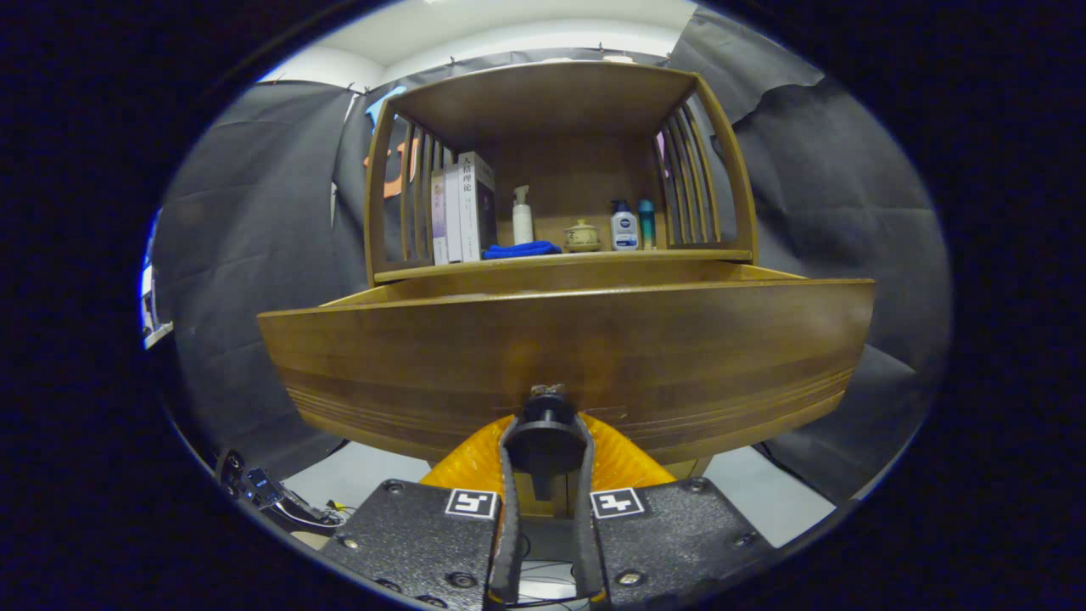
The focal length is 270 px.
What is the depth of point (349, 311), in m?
0.14
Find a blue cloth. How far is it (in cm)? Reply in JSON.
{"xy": [540, 247], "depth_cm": 50.7}
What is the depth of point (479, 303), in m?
0.14
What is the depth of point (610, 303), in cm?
13.7
